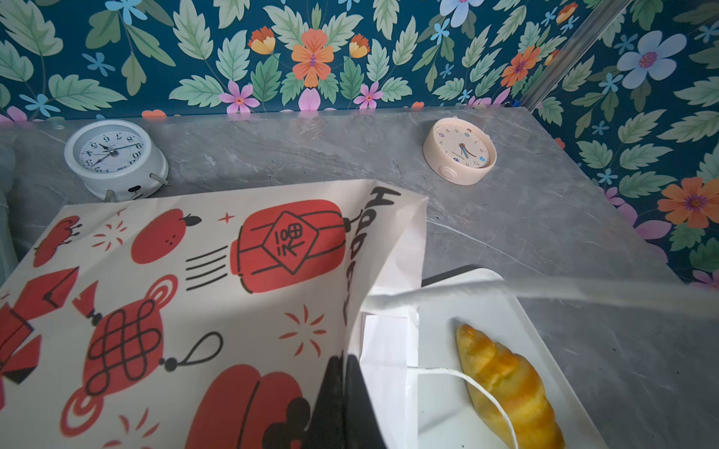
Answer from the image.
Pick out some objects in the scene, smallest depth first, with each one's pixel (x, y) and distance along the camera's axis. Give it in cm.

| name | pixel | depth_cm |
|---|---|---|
| croissant | [507, 375] | 25.1 |
| white tray | [448, 418] | 26.1 |
| white alarm clock | [116, 160] | 28.6 |
| white alarm clock | [456, 149] | 44.5 |

